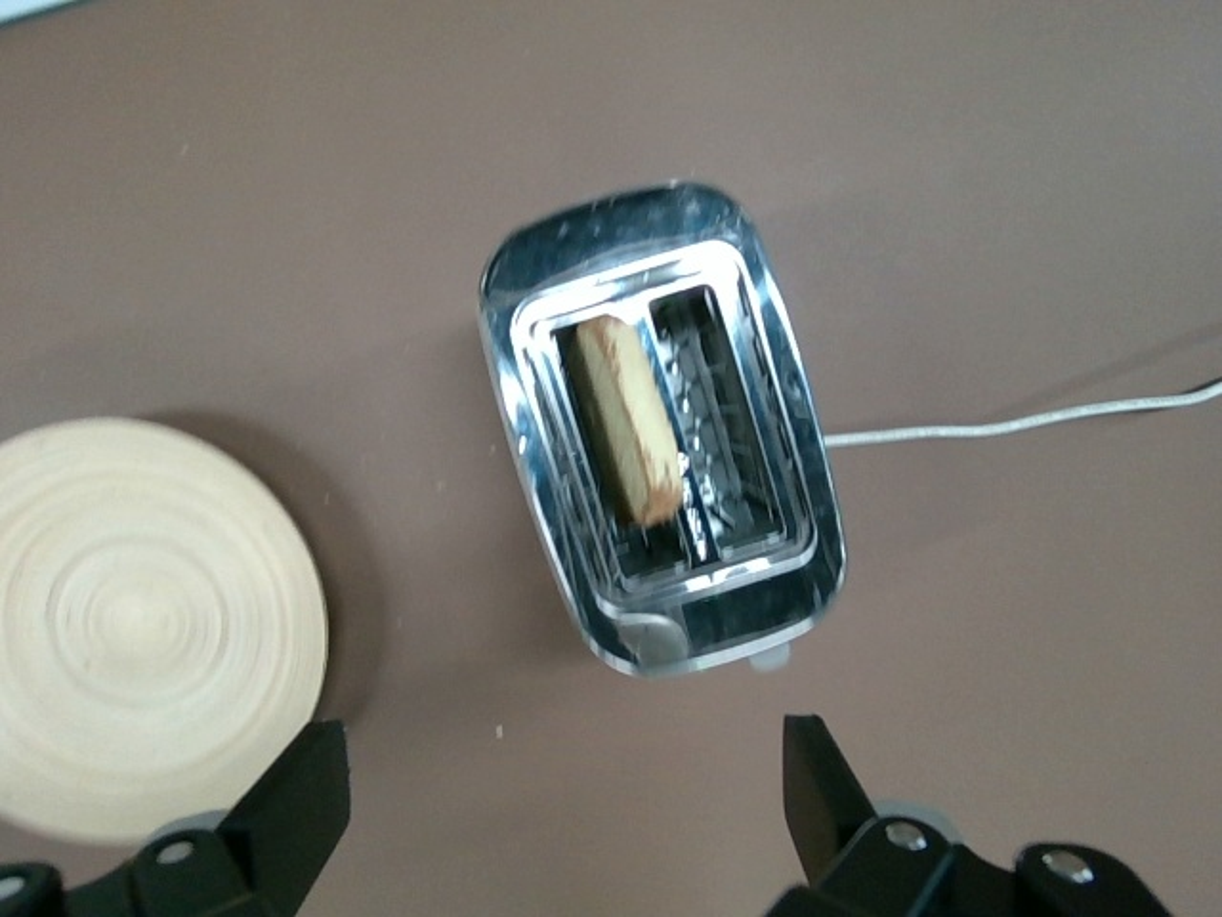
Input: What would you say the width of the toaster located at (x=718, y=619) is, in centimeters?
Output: 15.7 centimeters or so.
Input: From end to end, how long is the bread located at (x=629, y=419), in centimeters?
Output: It's 10.8 centimeters long.
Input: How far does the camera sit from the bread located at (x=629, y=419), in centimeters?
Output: Around 36.9 centimeters.
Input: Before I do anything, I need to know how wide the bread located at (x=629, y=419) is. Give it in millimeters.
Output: Close to 35 millimeters.
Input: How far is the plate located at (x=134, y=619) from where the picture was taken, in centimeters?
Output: Around 55.1 centimeters.
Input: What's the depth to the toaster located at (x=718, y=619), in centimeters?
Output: Estimated at 39.1 centimeters.
